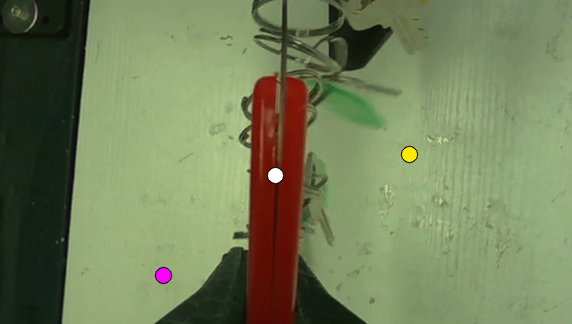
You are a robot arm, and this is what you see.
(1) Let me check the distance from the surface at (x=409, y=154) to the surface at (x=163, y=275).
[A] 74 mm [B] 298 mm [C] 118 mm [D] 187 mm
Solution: [D]
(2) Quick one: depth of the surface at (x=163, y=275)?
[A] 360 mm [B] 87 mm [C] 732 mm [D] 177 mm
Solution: [A]
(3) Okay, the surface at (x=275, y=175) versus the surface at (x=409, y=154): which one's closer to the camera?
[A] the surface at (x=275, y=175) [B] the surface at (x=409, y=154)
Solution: [A]
